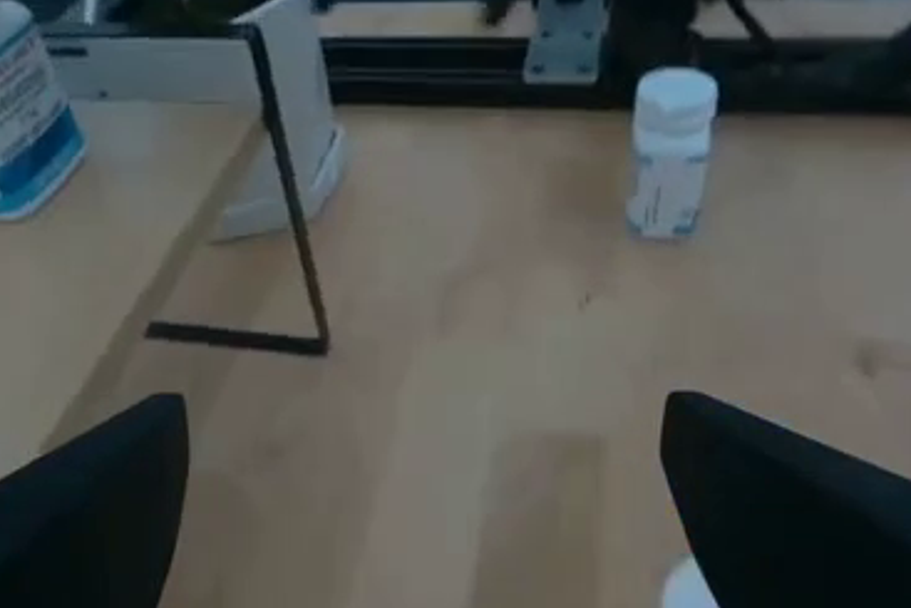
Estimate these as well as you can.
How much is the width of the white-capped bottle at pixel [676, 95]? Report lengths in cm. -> 3.7 centimeters
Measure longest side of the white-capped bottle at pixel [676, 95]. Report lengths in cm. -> 8.9 centimeters
